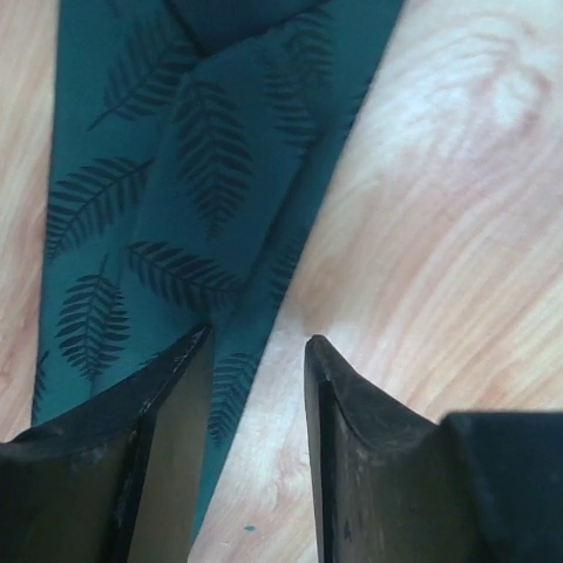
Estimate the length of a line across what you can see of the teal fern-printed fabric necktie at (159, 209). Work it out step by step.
Real span ≈ 7.2 cm
Edges: (52, 168), (296, 262)
Span in the image = √((296 - 52)² + (262 - 168)²) = 261 px
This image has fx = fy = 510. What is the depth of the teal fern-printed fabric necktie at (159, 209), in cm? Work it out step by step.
Distance = focal length × real span / span in the image = 510 × 7.2 / 261 = 14.1 cm
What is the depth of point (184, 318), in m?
0.153
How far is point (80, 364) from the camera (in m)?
0.159
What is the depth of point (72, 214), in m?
0.140
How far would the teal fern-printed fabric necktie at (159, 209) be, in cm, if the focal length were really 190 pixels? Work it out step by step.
Distance = focal length × real span / span in the image = 190 × 7.2 / 261 = 5.2 cm
